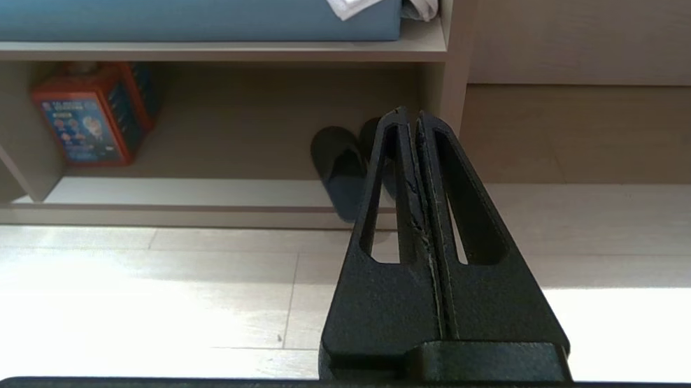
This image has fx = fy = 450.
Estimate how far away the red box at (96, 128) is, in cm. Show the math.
Real size ≈ 20.4 cm
Endpoints: (71, 75), (113, 165)
Size in pixels = √((113 - 71)² + (165 - 75)²) = 99 px
Depth = focal length × real size / size in pixels = 450 × 20.4 / 99 = 92.7 cm
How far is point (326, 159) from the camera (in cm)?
94.4
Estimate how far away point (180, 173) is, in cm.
96.6
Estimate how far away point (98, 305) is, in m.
0.824
